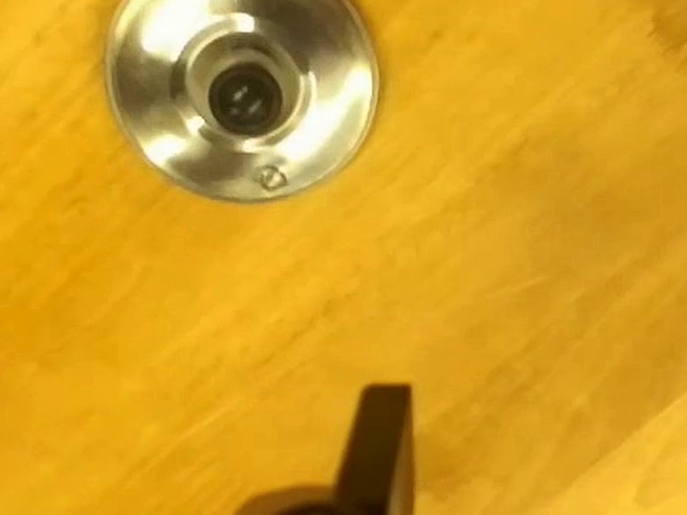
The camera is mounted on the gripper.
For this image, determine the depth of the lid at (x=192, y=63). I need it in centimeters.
That's 37.7 centimeters.
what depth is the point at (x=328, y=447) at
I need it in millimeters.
Estimated at 468 millimeters.
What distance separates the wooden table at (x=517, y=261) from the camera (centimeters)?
43.2 centimeters.
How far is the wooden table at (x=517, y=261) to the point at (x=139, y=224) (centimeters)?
15.1 centimeters or so.
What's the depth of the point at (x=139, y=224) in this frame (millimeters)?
The depth is 420 millimeters.
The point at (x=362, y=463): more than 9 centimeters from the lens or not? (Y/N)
Y
